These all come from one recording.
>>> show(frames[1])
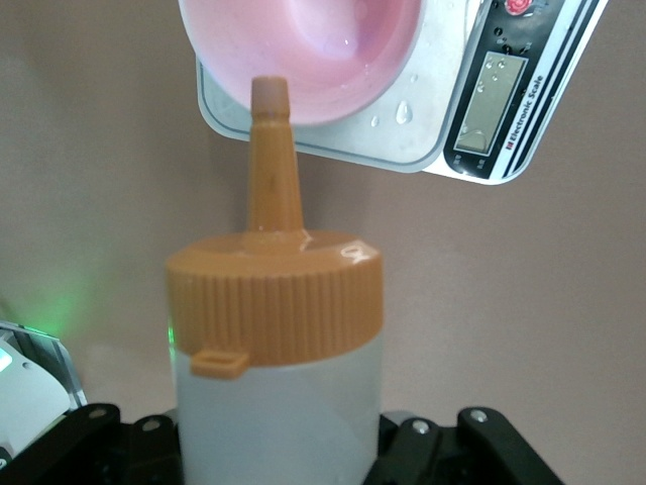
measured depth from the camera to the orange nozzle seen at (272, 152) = 9 centimetres.
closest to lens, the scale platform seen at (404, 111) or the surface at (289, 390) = The surface at (289, 390).
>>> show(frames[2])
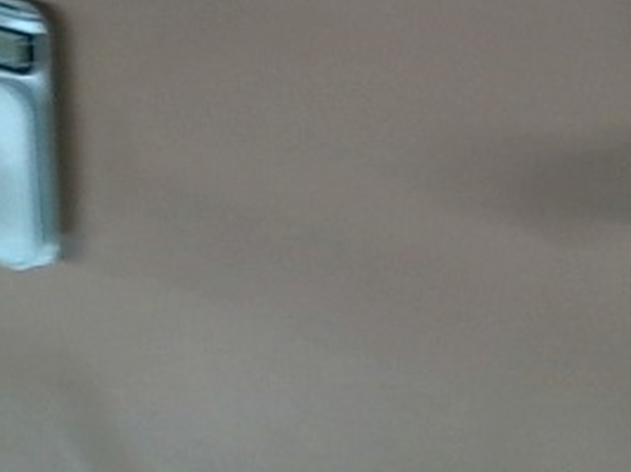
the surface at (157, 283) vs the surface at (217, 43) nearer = The surface at (217, 43).
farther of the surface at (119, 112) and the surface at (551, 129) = The surface at (119, 112).
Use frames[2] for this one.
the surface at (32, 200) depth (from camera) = 63 centimetres.
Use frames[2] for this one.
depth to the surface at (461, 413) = 62 centimetres.
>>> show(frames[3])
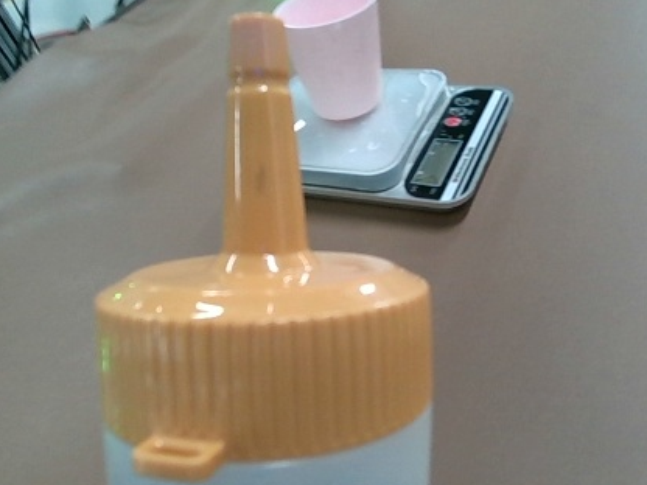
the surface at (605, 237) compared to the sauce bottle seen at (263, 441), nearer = The sauce bottle seen at (263, 441).
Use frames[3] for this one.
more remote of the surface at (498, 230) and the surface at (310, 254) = The surface at (498, 230).
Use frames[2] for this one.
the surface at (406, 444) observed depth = 66 centimetres.
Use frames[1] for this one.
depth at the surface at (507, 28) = 19 centimetres.
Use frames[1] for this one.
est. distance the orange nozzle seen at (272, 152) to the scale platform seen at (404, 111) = 14 centimetres.
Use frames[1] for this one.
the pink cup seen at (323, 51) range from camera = 19 centimetres.
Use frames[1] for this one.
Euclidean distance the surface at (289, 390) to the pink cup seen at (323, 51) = 17 centimetres.
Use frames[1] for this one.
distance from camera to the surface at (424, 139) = 22 centimetres.
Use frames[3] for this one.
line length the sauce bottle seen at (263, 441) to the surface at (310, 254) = 3 centimetres.
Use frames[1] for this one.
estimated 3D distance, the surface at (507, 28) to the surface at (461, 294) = 19 centimetres.
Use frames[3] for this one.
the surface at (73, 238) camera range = 53 centimetres.
